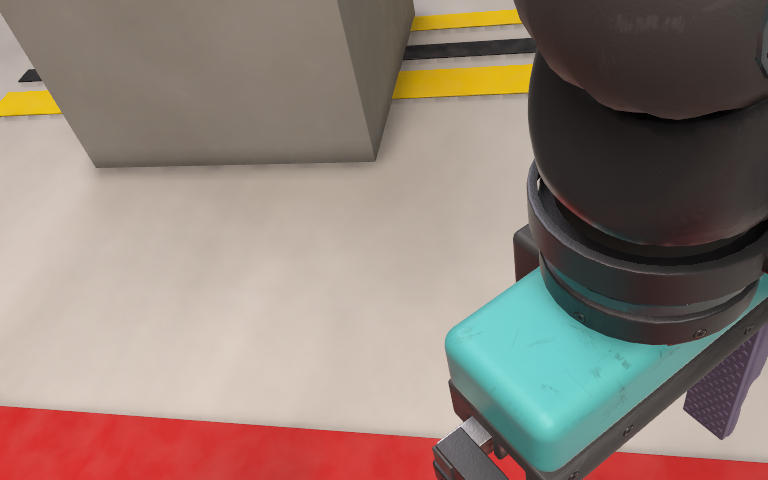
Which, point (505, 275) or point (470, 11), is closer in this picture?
point (505, 275)

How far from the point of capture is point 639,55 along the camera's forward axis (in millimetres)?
132

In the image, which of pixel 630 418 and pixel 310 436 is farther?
pixel 310 436

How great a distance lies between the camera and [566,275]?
7.60 inches

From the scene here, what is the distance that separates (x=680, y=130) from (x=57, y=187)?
122.0cm

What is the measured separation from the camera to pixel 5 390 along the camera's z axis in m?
0.915

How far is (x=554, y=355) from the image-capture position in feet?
0.668

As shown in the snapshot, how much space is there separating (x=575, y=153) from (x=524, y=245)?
0.239 feet

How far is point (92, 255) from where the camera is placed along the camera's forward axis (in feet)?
3.501

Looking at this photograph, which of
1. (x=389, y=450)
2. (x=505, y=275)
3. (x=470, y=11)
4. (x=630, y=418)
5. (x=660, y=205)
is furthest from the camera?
(x=470, y=11)

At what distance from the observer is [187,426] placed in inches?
32.16

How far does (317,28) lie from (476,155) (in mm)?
303

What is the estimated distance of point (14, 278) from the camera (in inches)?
41.82

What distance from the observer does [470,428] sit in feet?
0.768

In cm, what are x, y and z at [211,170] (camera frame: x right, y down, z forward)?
(-28.2, -11.4, 116.0)

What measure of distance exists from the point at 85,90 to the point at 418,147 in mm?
522

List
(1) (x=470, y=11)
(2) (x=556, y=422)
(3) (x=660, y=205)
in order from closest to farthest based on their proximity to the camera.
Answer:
(3) (x=660, y=205) < (2) (x=556, y=422) < (1) (x=470, y=11)

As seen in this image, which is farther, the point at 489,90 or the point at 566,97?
the point at 489,90

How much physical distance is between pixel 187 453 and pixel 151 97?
0.557 metres

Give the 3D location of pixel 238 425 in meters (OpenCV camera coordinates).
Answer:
(-0.165, 0.211, 0.806)

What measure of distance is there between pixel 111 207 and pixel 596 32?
43.83 inches

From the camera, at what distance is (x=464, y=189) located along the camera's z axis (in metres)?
1.023

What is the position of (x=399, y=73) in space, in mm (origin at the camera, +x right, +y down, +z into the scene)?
(27, -294, 1250)
